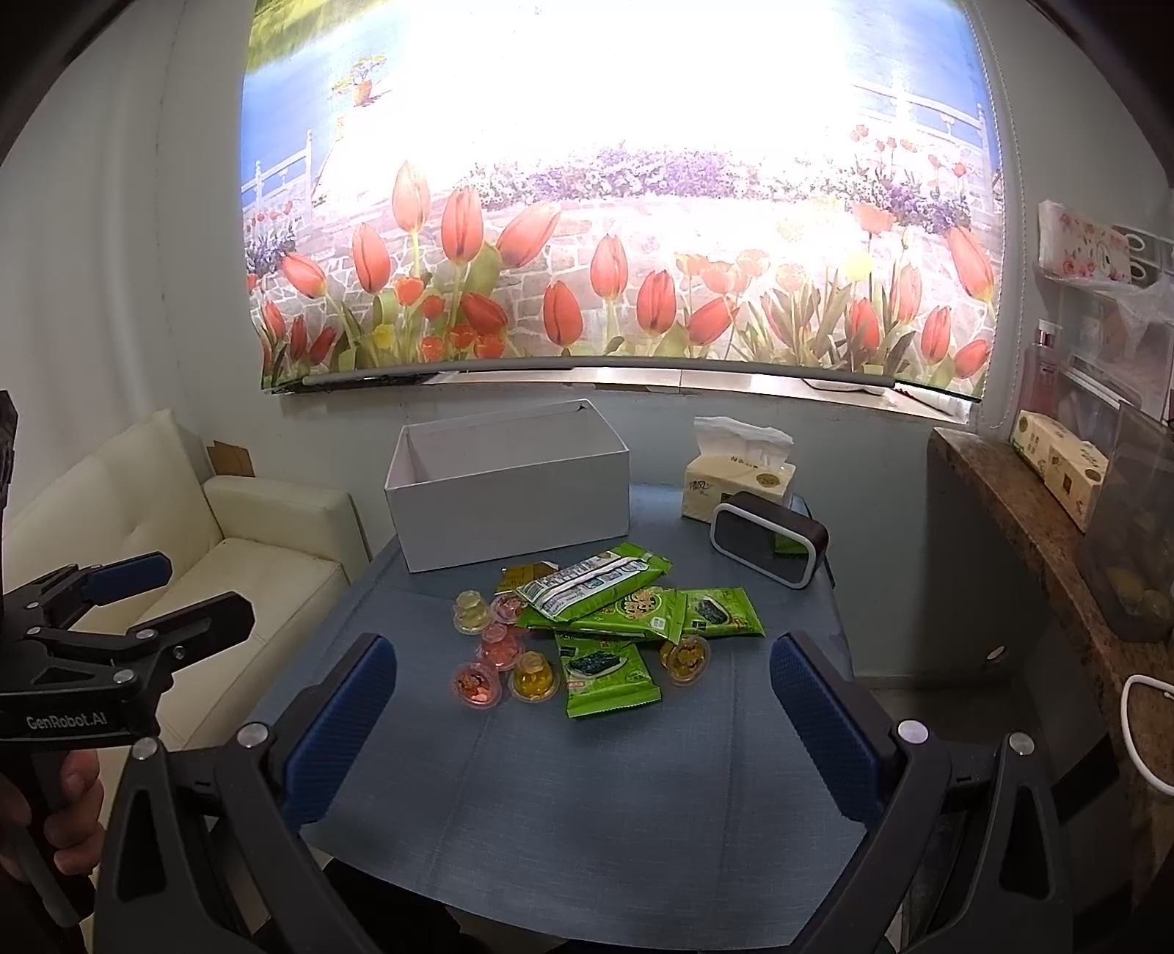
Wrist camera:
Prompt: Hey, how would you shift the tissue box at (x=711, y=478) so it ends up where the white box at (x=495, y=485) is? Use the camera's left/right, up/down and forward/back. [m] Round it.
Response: 0.26 m to the left, then 0.01 m down, then 0.06 m back

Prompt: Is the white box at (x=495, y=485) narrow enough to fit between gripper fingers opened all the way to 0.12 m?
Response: nope

